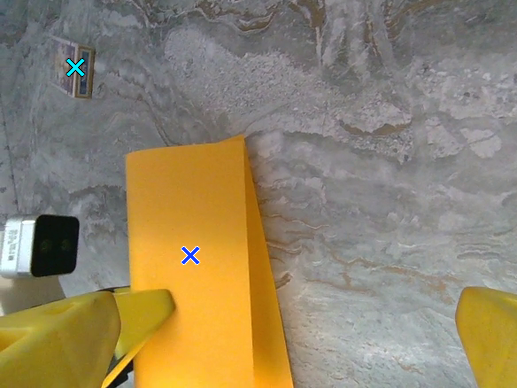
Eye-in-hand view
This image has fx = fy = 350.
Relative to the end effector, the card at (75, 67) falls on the left.
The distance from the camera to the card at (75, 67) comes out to 386 mm.
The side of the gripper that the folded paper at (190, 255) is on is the left.
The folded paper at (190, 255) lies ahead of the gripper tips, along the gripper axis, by 108 mm.
